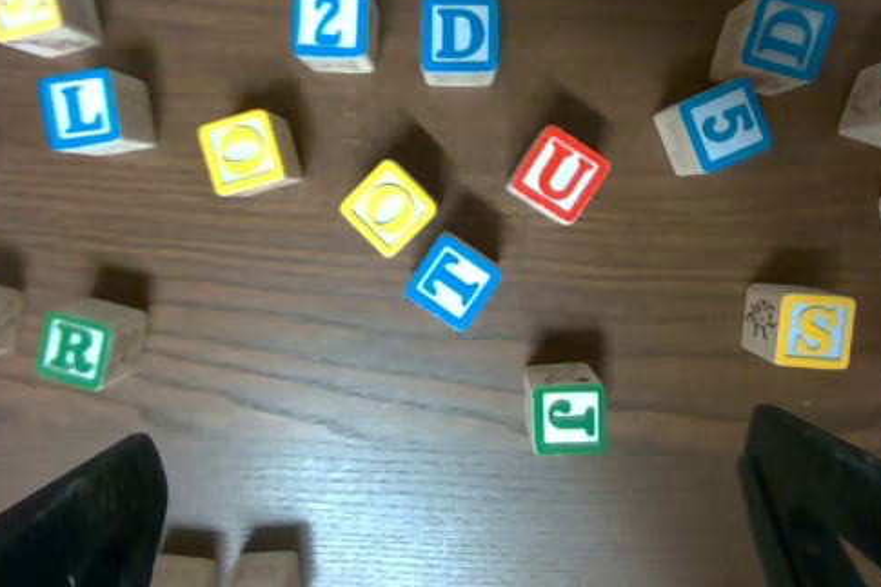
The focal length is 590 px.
Of the green-faced cube at (93,331) and the red-faced cube at (562,169), the object with the smaller distance to the gripper's fingertips is the red-faced cube.
The sideways direction that takes the gripper away from the yellow cube at (389,206) is right.
